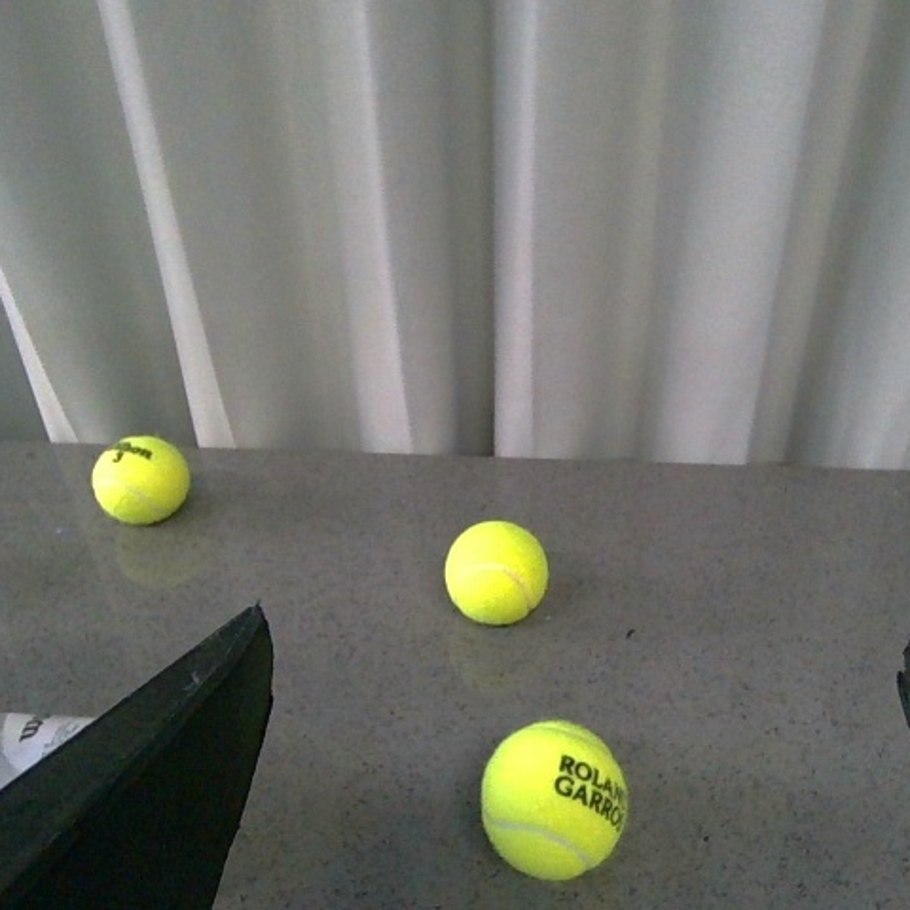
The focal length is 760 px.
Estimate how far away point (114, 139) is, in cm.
59.0
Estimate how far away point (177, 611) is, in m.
0.515
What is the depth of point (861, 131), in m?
0.576
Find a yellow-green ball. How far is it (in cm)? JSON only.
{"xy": [556, 797], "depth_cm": 32.0}
